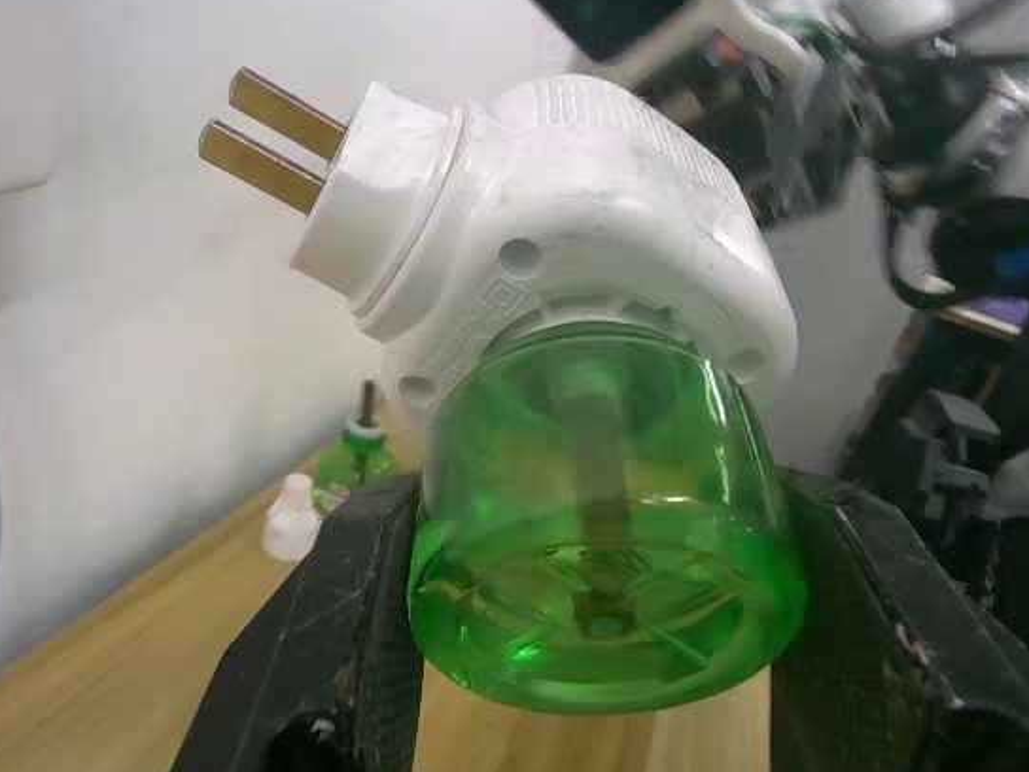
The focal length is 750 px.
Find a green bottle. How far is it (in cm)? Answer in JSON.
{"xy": [604, 566], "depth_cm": 7.3}
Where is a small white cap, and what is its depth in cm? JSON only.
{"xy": [290, 528], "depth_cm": 35.9}
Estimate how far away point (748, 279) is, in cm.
9.3
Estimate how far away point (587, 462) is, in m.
0.075
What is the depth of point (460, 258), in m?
0.088
